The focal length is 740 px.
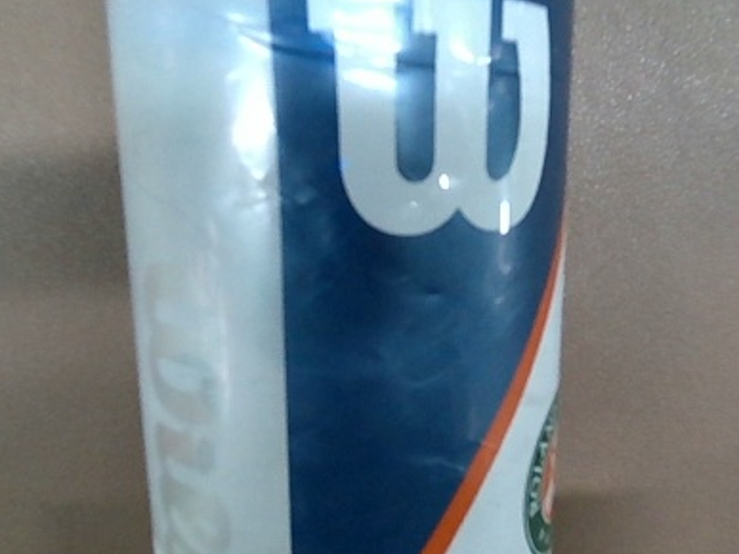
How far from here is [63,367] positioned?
170 mm

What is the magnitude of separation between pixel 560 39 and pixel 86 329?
11.8 cm

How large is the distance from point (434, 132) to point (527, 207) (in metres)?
0.018

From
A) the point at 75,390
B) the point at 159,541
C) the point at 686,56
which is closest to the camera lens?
the point at 159,541

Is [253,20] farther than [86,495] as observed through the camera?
No

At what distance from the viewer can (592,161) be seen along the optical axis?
0.156 m

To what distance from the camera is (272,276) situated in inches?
4.05

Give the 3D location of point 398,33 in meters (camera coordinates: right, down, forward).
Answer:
(0.004, -0.031, 0.097)

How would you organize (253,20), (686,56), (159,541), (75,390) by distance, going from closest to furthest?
(253,20), (159,541), (686,56), (75,390)

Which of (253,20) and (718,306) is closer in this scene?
(253,20)

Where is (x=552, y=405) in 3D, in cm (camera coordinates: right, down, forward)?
(3.0, 2.1, 11.7)

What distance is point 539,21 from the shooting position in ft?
0.340

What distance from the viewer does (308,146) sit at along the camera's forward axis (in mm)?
99

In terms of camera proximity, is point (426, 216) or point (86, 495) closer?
point (426, 216)

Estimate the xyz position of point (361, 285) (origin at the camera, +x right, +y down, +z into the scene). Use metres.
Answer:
(-0.001, 0.001, 0.102)

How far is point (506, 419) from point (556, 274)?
24 mm

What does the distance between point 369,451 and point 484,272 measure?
30 millimetres

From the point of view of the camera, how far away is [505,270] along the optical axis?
10.6cm

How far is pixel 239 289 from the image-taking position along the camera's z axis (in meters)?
0.105

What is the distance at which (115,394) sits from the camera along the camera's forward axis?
171 mm

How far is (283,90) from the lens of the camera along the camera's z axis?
9.9cm
